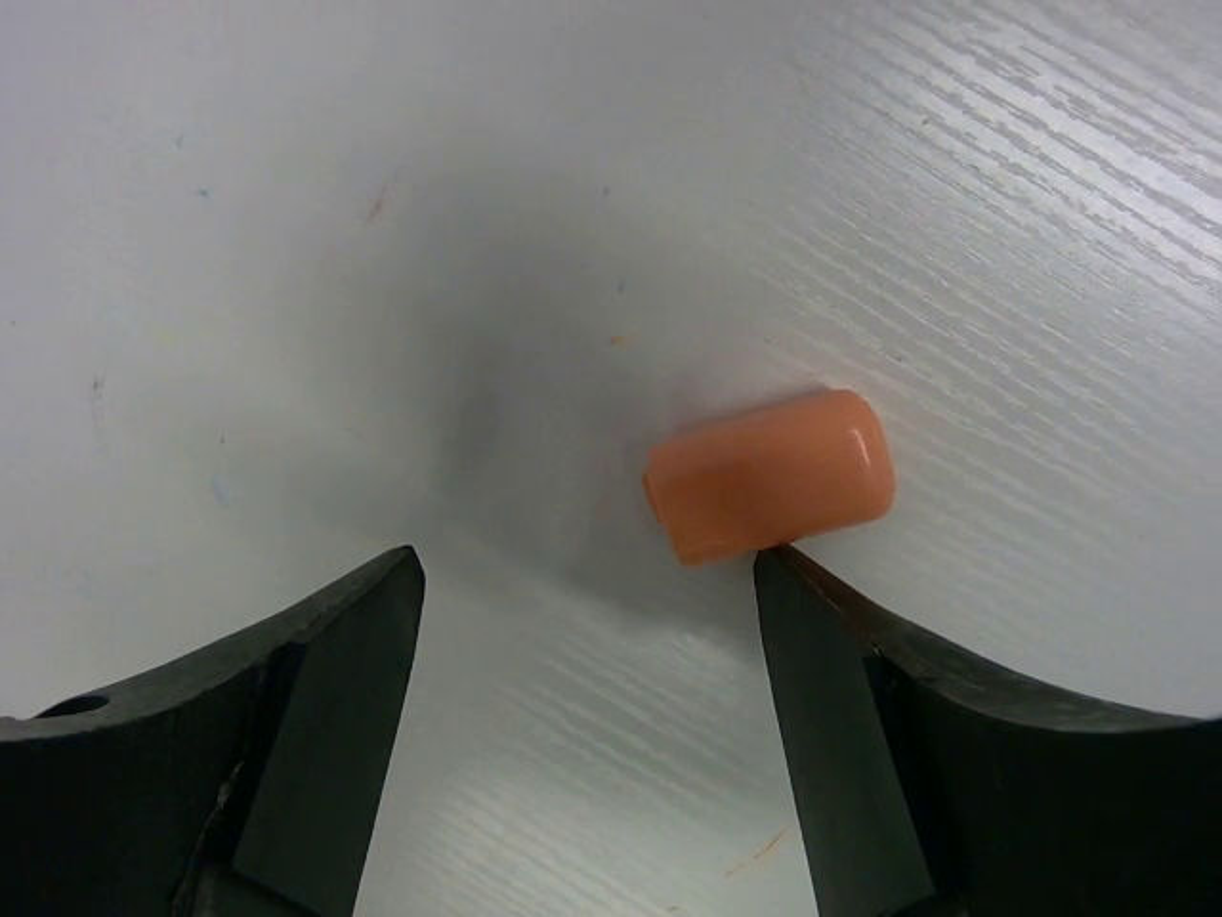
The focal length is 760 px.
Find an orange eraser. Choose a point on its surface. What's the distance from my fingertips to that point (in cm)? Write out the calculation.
Where the fingertips would meet: at (588, 561), depth ≈ 14.9 cm
Orange eraser: at (795, 469), depth ≈ 13.4 cm
Ahead = object depth − fingertip depth = 13.4 − 14.9 = -1.5 cm
Right of the fingertips ≈ 3.7 cm
Down from the fingertips ≈ -1.8 cm
Total distance = √(ahead² + right² + down²) = √((-1.5)² + 3.7² + (-1.8)²) = 4.4 cm
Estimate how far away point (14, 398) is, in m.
0.174
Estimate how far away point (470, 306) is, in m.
0.147
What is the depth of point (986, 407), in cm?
13.3
